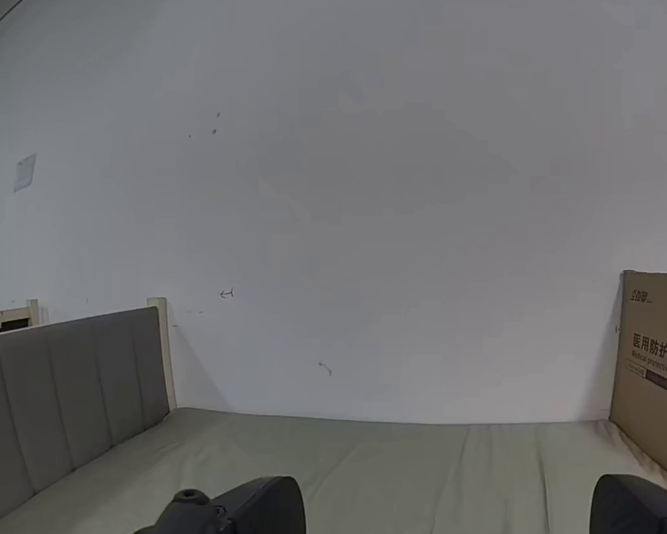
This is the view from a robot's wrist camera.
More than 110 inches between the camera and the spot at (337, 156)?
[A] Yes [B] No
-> B
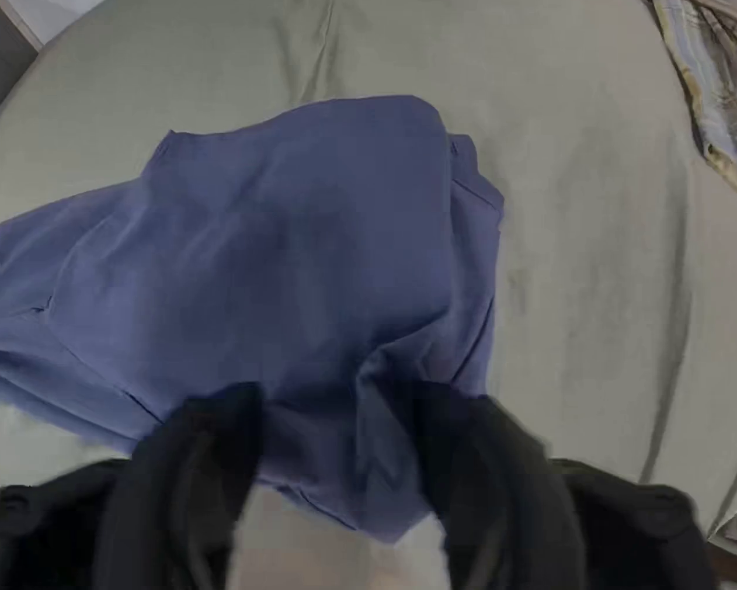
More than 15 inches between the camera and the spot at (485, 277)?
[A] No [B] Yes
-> A
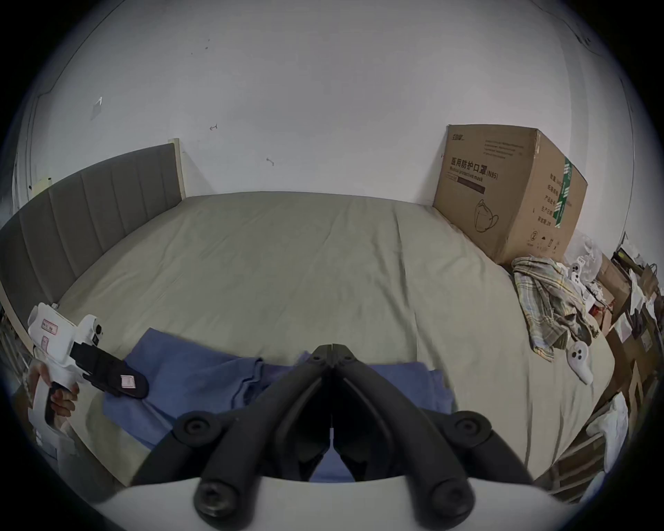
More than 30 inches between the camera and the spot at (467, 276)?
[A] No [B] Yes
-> A
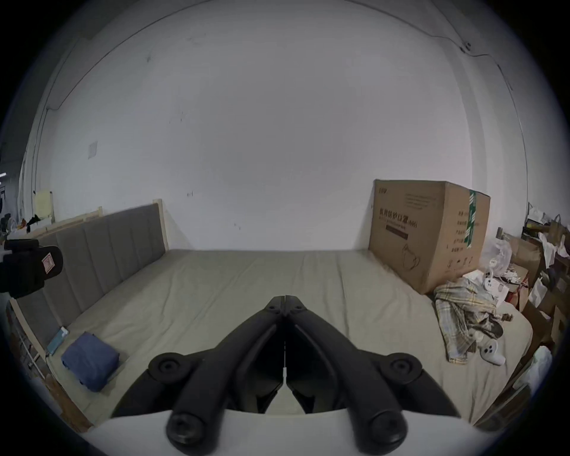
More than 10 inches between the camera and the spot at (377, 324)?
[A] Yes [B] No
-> A
